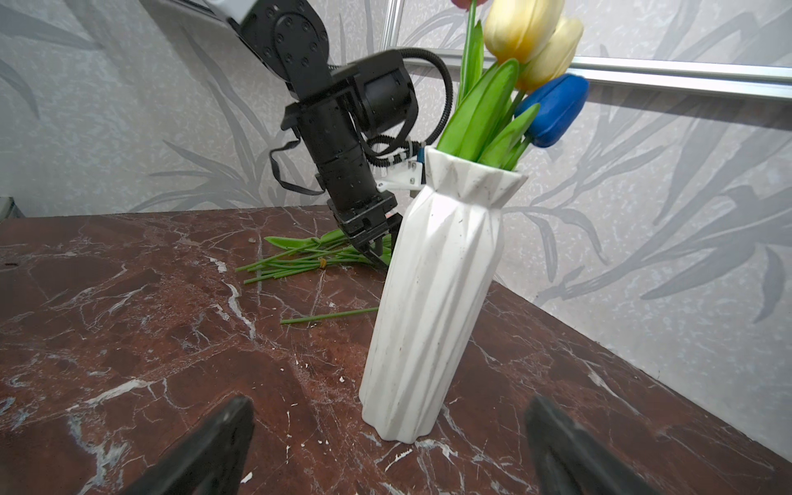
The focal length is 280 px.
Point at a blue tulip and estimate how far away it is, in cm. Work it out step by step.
Location: (562, 95)
Endpoints: (538, 88), (570, 124)
Apparent span = sqrt((570 - 538)^2 + (124 - 88)^2) = 48 px
Real span: about 2.9 cm
Depth = focal length * real span / apparent span = 280 * 2.9 / 48 = 16.9 cm
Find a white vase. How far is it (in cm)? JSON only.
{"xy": [449, 246], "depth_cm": 18.5}
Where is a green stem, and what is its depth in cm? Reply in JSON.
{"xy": [290, 322], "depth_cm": 36.2}
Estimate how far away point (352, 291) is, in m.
0.456
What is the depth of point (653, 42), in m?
0.423
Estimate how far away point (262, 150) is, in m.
0.694
